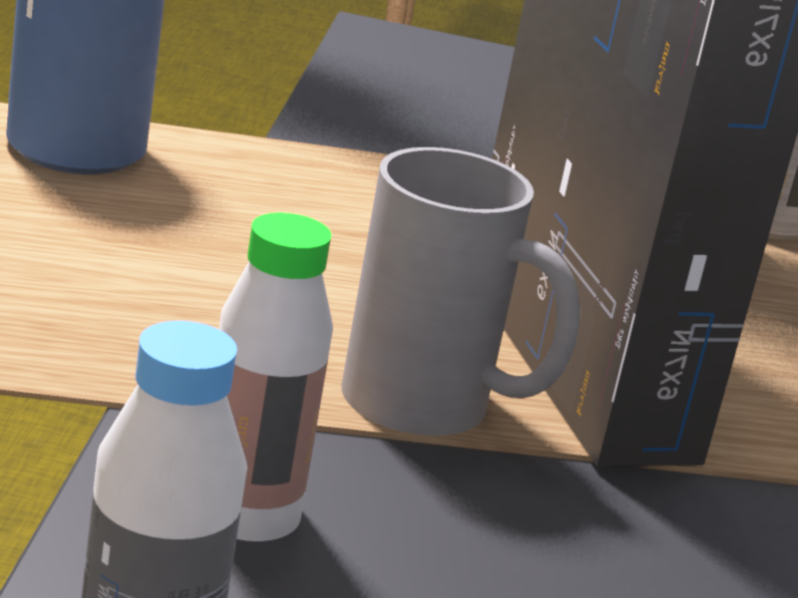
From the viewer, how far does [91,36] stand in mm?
966

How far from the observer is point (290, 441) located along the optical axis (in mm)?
715

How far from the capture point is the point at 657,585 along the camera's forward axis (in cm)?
75.1

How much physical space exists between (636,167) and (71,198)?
0.33 meters

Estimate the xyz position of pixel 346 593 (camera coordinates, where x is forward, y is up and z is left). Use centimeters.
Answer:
(71.1, -11.2, 2.0)

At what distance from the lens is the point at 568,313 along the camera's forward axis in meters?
0.79

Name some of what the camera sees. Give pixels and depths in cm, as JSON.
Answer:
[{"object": "mug", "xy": [447, 293], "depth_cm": 79.0}]

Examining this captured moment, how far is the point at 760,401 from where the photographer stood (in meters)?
0.90

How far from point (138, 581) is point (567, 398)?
312 millimetres

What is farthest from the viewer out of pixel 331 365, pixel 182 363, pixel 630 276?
pixel 331 365

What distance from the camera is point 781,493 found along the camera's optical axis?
833 mm

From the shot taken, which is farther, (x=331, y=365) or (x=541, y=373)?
(x=331, y=365)

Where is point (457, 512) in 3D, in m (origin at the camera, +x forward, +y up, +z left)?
(0.775, -0.089, -0.024)

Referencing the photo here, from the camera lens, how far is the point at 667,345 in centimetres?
80.0

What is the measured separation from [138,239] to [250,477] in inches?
10.27

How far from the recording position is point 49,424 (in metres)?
2.03

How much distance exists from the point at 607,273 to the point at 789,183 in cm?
29.1

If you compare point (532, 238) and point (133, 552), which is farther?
point (532, 238)
